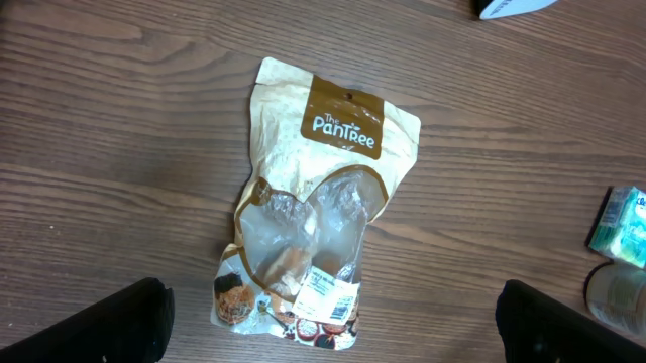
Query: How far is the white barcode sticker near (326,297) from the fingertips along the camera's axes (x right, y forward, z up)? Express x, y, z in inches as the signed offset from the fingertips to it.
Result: (0.1, 6.7, -2.4)
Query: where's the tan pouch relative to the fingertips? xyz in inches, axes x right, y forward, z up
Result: (0.4, 6.5, 2.7)
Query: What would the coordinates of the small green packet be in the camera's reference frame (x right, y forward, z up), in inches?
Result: (12.2, 13.4, -2.4)
